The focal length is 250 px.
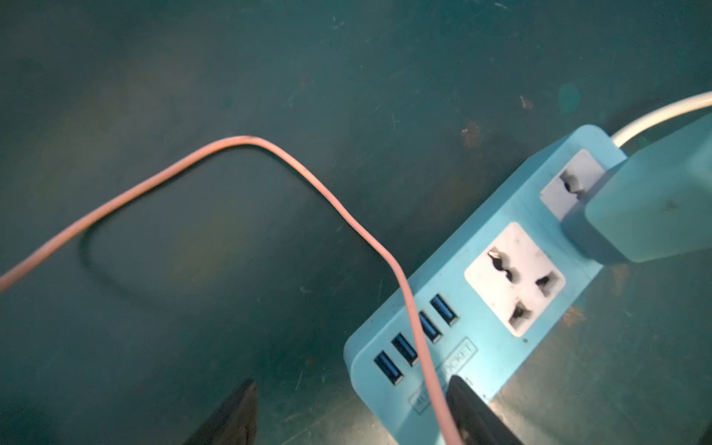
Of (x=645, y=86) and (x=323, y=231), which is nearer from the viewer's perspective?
(x=323, y=231)

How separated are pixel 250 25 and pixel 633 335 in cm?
26.5

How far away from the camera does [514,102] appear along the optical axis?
0.479 ft

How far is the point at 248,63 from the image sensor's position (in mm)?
139

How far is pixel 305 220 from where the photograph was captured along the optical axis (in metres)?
0.13

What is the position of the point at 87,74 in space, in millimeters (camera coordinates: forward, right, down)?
(133, -140, -84)

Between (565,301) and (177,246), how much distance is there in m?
0.18

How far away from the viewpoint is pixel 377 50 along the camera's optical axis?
145 millimetres

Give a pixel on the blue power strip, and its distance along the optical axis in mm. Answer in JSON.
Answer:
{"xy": [497, 346], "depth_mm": 97}

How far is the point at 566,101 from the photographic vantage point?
148mm

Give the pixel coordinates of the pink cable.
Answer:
(238,141)

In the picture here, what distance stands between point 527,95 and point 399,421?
176 mm

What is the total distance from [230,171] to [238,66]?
5.8 centimetres

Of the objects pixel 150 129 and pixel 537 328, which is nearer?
pixel 537 328

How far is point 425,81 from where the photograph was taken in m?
0.14

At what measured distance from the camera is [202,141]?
13.2cm

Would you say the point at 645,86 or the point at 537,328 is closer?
the point at 537,328

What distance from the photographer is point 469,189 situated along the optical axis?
0.14 metres

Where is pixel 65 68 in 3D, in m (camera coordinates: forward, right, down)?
(0.133, -0.152, -0.087)
